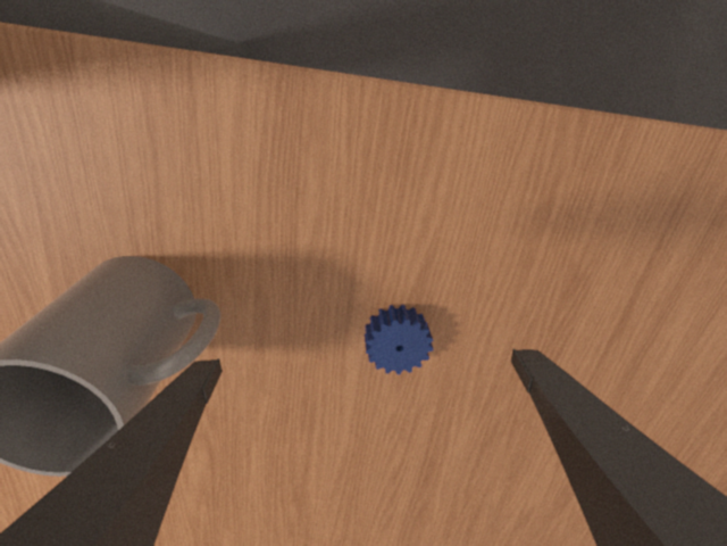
Figure out the three-component gripper-frame offset to point (294, 536). No need to be exact.

7 centimeters left, 35 centimeters down, 14 centimeters forward

Looking at this frame, how far are the fingertips from the mug seen at (98, 354)? No need to be exact.

14 centimeters

Compute the distance along the gripper's forward axis from the finger tips to the gear seen at (398, 339). No need to be exact.

12 centimeters

